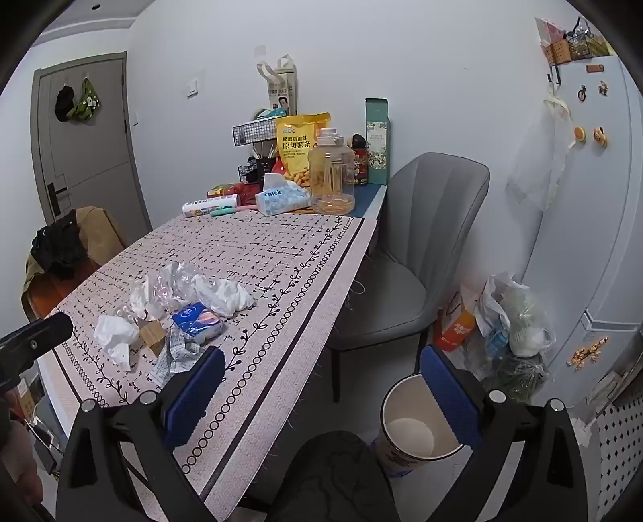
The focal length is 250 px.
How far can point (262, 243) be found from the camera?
1.684 ft

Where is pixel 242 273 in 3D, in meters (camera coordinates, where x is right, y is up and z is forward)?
(-0.139, 0.003, 0.421)

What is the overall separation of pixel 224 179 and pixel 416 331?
122.3cm

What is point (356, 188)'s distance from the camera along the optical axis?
0.869 meters

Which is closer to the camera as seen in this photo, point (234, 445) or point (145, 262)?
point (234, 445)

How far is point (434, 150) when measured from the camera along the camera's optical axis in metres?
0.819

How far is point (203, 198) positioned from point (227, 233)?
99.7 centimetres

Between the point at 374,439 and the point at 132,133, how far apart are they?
2.450 metres

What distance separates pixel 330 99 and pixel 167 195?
132.2cm

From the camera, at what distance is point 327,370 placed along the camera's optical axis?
1057 millimetres

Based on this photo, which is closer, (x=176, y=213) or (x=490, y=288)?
(x=490, y=288)

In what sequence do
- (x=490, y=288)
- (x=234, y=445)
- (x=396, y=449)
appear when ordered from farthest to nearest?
(x=490, y=288)
(x=396, y=449)
(x=234, y=445)

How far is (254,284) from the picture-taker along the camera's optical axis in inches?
15.42

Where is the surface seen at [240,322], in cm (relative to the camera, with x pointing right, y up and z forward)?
(-11.2, -6.4, 32.2)

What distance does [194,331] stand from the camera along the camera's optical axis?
27.5 cm

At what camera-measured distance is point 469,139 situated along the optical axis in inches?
28.90

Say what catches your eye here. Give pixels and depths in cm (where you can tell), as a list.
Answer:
- paper bin [414,426]: 63.4 cm
- grey chair [406,257]: 93.9 cm
- white fridge [595,201]

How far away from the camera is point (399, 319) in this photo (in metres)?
0.715
